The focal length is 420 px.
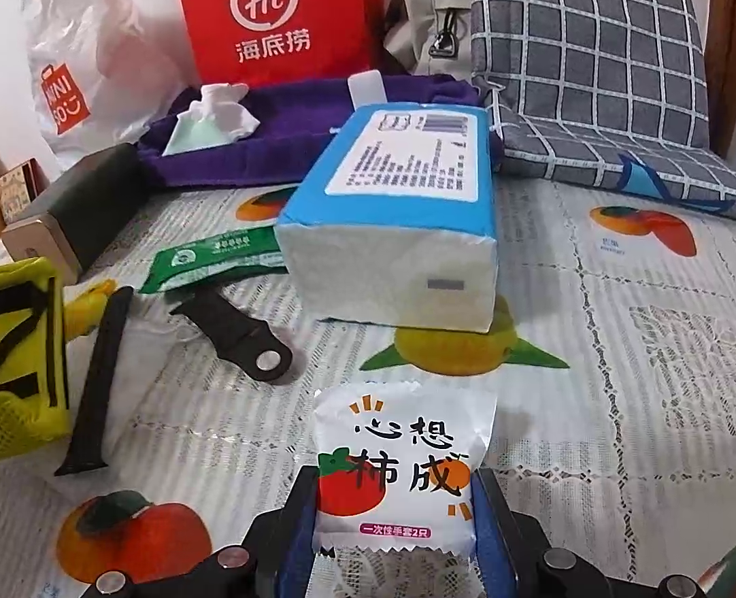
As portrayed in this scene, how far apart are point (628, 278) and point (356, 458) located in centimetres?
18.6

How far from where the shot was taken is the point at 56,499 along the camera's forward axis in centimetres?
14.0

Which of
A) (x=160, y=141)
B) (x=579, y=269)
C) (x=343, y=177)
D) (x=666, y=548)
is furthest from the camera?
(x=160, y=141)

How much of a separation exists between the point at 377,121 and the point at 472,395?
0.585ft

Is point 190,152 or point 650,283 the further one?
point 190,152

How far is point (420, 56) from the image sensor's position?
1.441 feet

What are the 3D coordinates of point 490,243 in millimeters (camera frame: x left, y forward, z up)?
(-45, 151, 21)

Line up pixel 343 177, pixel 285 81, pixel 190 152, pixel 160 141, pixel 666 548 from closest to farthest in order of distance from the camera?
pixel 666 548, pixel 343 177, pixel 190 152, pixel 160 141, pixel 285 81

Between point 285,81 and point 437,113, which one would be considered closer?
point 437,113

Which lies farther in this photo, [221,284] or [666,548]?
[221,284]

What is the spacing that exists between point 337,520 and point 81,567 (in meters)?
0.125

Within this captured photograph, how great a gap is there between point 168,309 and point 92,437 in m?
0.088

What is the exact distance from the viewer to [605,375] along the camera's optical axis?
159 mm

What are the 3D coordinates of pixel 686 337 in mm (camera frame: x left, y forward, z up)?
(-162, 170, -12)

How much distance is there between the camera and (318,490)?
100 millimetres

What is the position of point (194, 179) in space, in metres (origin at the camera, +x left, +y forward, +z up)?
(0.148, 0.330, 0.107)

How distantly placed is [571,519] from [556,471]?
0.019m

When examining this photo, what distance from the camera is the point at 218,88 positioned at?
0.400m

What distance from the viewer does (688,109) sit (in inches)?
12.66

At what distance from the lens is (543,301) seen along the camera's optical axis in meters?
0.196

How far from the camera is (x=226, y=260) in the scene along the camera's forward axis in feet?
0.771

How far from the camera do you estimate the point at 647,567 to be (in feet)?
0.316

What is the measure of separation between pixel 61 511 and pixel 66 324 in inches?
5.59
